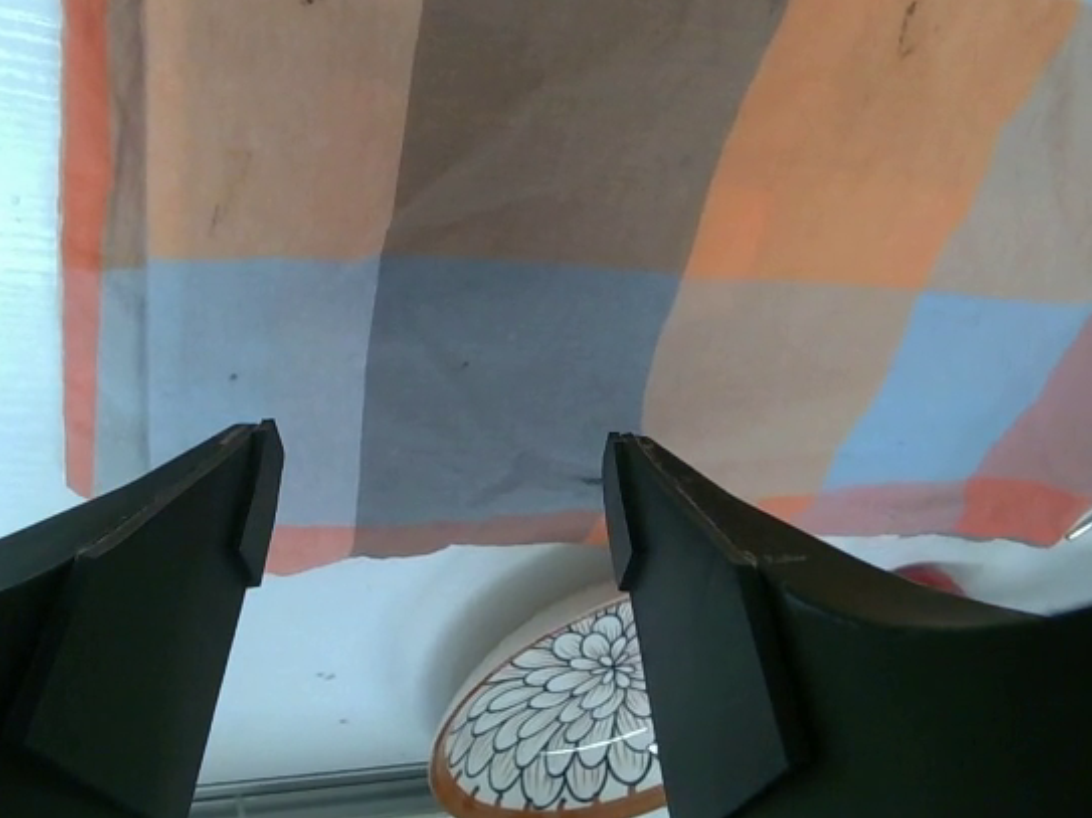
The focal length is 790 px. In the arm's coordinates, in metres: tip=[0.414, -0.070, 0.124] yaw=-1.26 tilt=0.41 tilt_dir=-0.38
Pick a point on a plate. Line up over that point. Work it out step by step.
Plate: at (570, 734)
Going straight down, the gripper lands at: (357, 231)
Gap right in the picture: about 0.095 m
Gap up in the picture: about -0.307 m
Picture right, in the arm's axes = (cos(yaw), sin(yaw)) = (cos(-1.26), sin(-1.26)) = (0.306, -0.952)
Picture up, in the arm's axes = (-sin(yaw), cos(yaw)) = (0.952, 0.306)
Move = gap right * picture right + gap up * picture up = 0.095 * (0.306, -0.952) + (-0.307) * (0.952, 0.306) = (-0.263, -0.184) m
New position = tip + move = (0.414, -0.070) + (-0.263, -0.184) = (0.151, -0.254) m
Length of the move = sqrt((-0.263)^2 + (-0.184)^2) = 0.321 m
Already lined up (within 0.02 m)? 0.321 >= 0.02, so no
